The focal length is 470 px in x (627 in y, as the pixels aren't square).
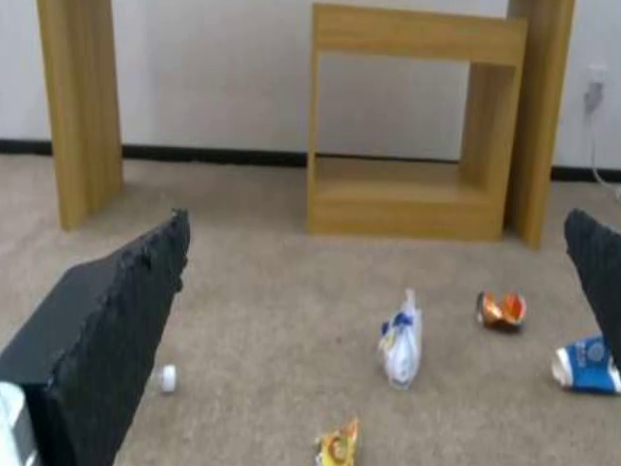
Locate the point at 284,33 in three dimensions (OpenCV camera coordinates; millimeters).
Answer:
(-95, -574, 1758)

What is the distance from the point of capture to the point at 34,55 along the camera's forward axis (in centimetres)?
175.3

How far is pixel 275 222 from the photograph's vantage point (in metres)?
1.376

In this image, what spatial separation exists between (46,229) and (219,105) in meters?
0.748

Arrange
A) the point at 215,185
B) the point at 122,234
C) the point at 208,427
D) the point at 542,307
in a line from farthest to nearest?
the point at 215,185, the point at 122,234, the point at 542,307, the point at 208,427

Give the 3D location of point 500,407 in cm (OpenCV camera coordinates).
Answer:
(31.8, 21.8, 73.8)

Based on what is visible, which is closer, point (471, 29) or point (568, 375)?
point (568, 375)

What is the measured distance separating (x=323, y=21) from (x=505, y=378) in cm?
79.2

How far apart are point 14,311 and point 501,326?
3.251ft

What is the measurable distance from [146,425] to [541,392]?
651 mm

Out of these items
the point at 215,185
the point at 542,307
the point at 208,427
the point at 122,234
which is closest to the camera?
the point at 208,427

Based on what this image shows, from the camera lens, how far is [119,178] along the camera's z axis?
1577mm

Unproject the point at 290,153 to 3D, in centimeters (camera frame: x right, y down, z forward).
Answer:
(-7.6, -24.1, 184.6)

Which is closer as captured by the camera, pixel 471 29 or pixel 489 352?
pixel 489 352

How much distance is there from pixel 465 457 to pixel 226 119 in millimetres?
1423

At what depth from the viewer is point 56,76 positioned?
1.179 m

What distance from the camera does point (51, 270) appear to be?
108.7cm

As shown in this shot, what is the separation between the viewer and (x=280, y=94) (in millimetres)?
1803

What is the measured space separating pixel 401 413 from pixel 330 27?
2.559 ft

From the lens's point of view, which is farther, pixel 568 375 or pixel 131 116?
pixel 131 116

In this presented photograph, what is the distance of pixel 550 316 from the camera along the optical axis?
0.973m

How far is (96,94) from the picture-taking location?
1.402m

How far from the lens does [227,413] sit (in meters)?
0.723
